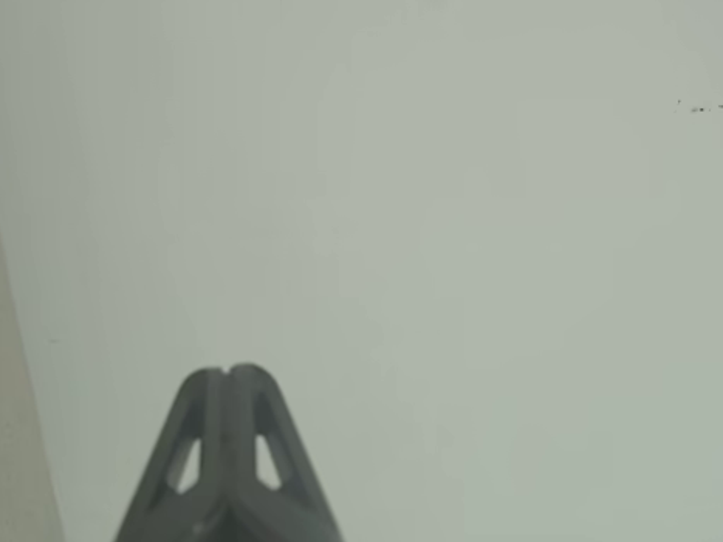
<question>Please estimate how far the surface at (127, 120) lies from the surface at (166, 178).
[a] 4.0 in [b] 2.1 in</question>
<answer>b</answer>
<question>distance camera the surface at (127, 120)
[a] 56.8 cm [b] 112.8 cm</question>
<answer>a</answer>
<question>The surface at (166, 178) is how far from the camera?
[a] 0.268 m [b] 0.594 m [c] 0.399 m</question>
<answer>b</answer>
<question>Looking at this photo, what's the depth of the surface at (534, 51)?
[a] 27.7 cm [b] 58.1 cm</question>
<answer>b</answer>
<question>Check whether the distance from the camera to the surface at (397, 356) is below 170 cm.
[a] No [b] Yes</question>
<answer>b</answer>
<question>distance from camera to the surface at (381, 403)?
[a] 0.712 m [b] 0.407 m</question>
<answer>a</answer>
